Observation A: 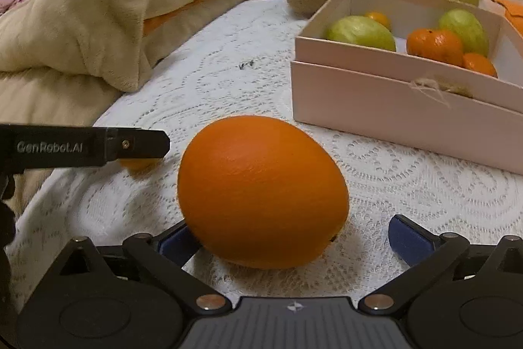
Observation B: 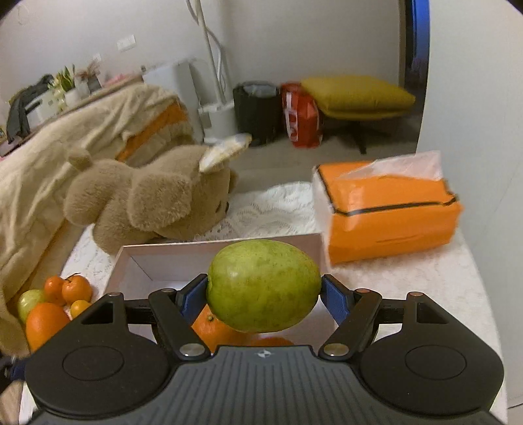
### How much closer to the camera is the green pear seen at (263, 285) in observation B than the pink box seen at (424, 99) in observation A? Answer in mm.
54

